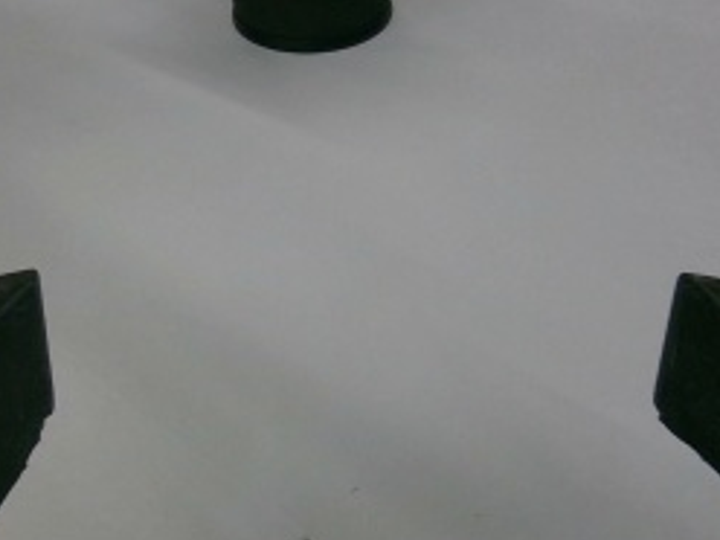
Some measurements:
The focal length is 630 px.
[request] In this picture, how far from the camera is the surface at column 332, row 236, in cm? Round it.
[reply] Roughly 22 centimeters.
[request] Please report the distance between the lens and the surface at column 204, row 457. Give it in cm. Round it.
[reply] I'd say 17 centimeters.
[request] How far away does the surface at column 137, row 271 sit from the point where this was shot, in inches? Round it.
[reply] I'd estimate 8 inches.
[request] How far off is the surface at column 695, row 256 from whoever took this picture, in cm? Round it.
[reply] Roughly 22 centimeters.
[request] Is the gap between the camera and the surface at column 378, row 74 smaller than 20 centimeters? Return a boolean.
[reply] False
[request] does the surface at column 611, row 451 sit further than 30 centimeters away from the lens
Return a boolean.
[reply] False
